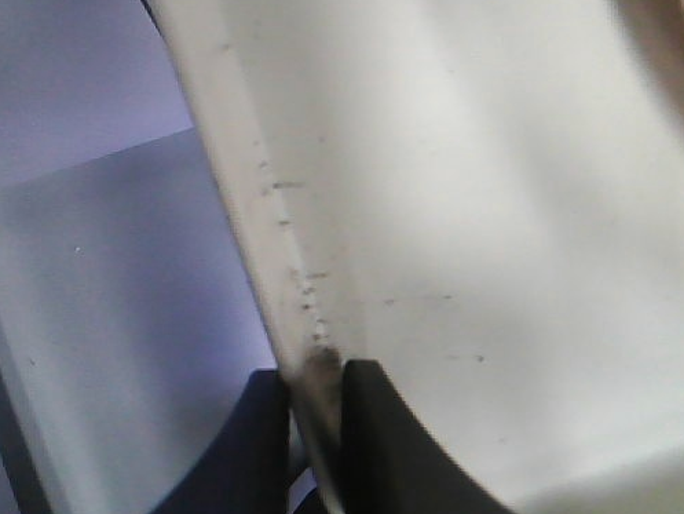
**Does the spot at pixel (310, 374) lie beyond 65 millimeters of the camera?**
Yes

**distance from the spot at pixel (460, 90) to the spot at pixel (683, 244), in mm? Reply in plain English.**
The straight-line distance between the spot at pixel (460, 90) and the spot at pixel (683, 244) is 54 millimeters.

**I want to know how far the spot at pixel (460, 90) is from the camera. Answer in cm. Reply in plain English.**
The spot at pixel (460, 90) has a depth from the camera of 13.1 centimeters.

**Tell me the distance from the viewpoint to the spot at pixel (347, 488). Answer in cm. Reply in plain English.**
The camera sees the spot at pixel (347, 488) at a depth of 11.1 centimeters.

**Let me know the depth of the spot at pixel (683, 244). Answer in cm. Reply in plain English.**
The camera is separated from the spot at pixel (683, 244) by 13.8 centimeters.

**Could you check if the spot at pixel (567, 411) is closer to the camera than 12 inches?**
Yes

